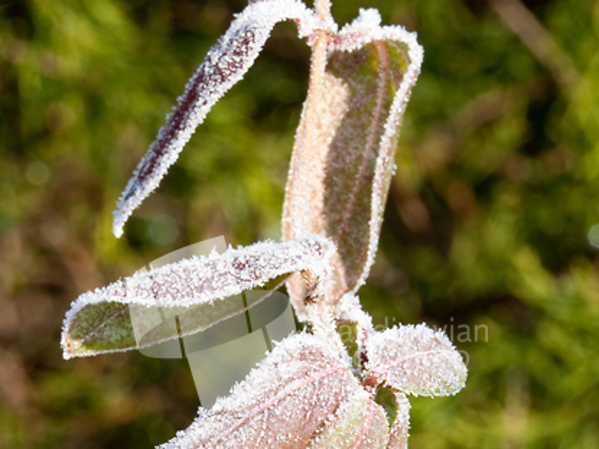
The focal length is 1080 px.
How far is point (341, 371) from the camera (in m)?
0.158
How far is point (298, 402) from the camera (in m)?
0.152
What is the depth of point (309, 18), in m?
0.170
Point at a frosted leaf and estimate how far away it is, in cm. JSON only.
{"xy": [351, 146], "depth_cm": 18.0}
